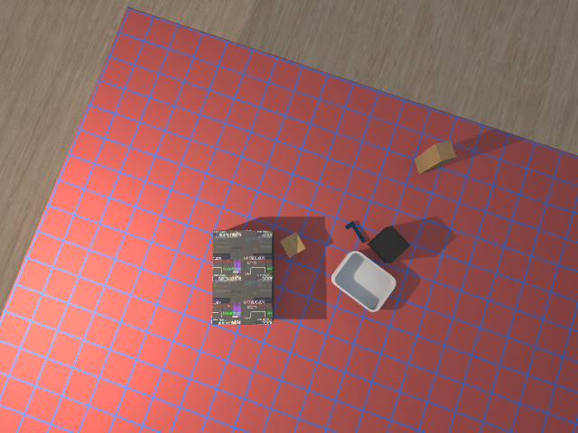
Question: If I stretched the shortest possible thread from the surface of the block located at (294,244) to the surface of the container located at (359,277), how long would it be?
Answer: 2.7 in

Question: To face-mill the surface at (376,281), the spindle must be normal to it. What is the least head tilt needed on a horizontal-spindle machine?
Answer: 90°

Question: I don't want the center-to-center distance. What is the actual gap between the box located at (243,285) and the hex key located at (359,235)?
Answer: 5.3 in

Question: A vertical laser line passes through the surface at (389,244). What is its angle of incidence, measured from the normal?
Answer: 0°

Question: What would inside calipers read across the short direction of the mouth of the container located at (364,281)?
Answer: 2.7 in

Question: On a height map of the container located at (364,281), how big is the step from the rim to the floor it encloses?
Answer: 0.9 in

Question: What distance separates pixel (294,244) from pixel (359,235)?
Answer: 5.0 in

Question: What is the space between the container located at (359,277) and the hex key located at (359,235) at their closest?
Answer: 0.8 in

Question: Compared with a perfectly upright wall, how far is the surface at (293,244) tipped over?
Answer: 90°

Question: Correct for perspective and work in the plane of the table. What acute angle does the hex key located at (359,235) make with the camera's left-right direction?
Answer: 57°

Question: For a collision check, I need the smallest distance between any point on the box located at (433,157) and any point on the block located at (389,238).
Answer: 4.8 in

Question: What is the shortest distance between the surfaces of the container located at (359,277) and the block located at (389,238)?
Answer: 0.6 in

